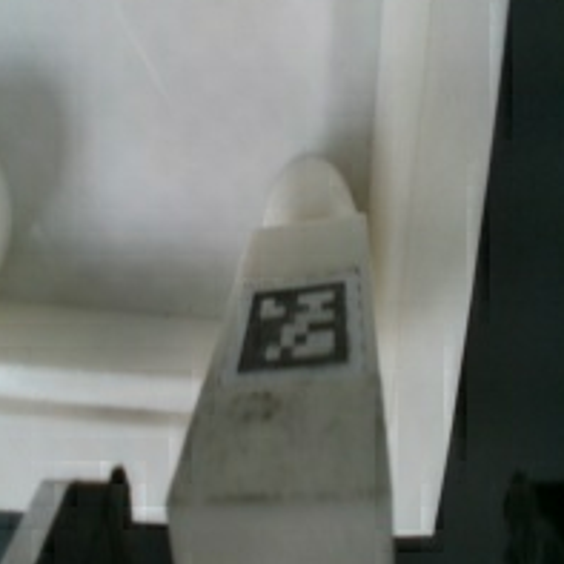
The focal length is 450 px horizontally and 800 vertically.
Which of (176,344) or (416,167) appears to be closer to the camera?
(416,167)

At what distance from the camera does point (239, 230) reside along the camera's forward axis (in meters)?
0.153

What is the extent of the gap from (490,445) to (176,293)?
124 mm

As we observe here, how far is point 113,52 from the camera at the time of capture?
0.460 ft

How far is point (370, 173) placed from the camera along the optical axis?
0.149 meters

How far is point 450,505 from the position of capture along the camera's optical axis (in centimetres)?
18.2

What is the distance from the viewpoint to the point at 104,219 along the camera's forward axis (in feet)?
0.495

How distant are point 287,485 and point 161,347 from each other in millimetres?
95

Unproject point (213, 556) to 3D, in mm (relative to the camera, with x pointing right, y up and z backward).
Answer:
(-10, -22, -65)

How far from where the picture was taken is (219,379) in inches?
3.18

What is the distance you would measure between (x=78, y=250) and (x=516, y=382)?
160mm

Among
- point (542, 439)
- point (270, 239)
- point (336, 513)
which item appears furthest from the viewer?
point (542, 439)

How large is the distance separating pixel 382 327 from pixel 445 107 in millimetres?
39

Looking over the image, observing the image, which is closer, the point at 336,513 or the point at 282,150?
the point at 336,513

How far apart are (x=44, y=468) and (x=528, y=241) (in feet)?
0.547

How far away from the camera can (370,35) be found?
141 mm

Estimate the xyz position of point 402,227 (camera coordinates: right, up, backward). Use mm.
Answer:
(34, 9, -128)

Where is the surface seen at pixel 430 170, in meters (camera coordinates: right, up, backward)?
(0.041, 0.017, -0.124)

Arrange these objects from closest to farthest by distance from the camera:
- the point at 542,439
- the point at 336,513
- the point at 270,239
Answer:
the point at 336,513, the point at 270,239, the point at 542,439

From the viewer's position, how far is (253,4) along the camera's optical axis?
0.454 ft

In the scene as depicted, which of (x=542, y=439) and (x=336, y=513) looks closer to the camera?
(x=336, y=513)

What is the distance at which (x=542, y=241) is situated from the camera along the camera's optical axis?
159 mm
